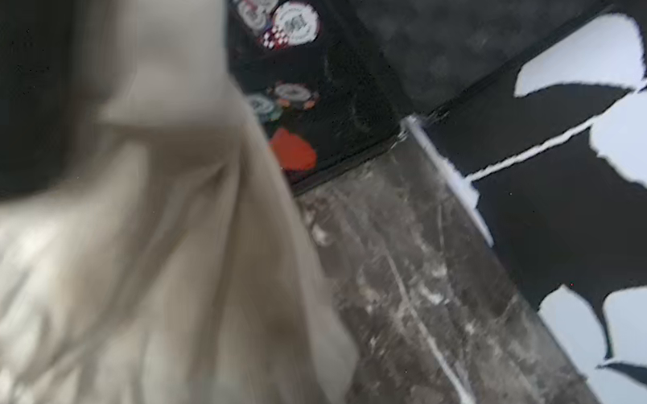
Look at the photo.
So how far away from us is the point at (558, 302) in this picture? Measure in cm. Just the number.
57.2
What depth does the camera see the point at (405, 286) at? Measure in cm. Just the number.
44.8
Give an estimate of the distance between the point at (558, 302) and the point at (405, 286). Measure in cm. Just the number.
19.1
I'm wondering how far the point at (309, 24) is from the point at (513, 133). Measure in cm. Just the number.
20.3
